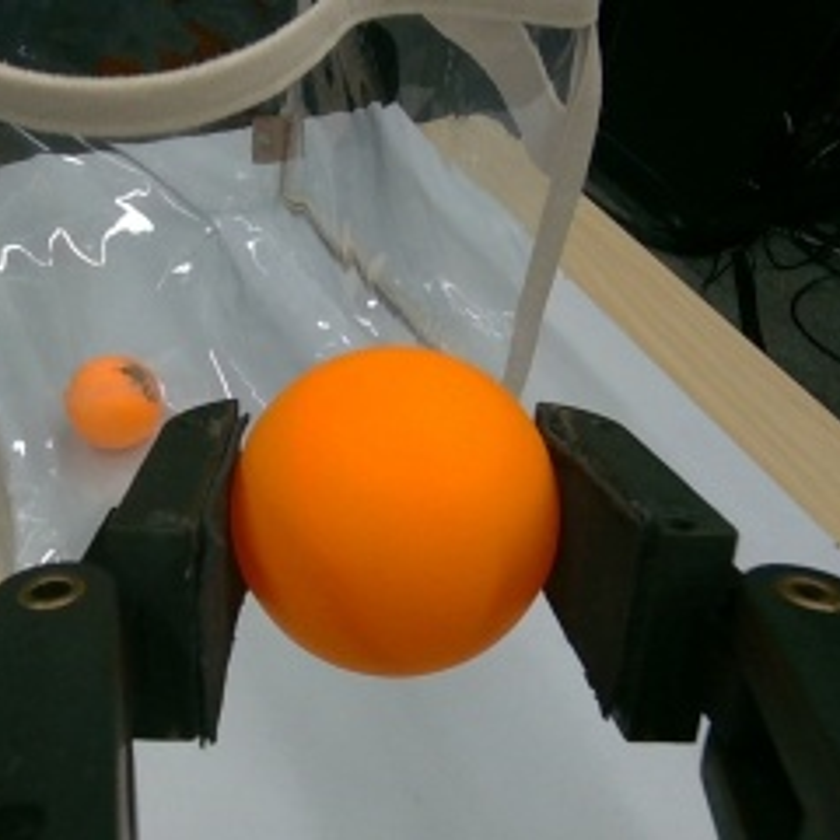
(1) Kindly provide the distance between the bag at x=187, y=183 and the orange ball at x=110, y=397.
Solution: Approx. 196 millimeters
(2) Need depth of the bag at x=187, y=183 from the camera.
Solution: Approx. 457 millimeters
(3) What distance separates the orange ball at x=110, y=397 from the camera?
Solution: Approx. 313 millimeters
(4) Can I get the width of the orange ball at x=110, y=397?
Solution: Approx. 38 millimeters
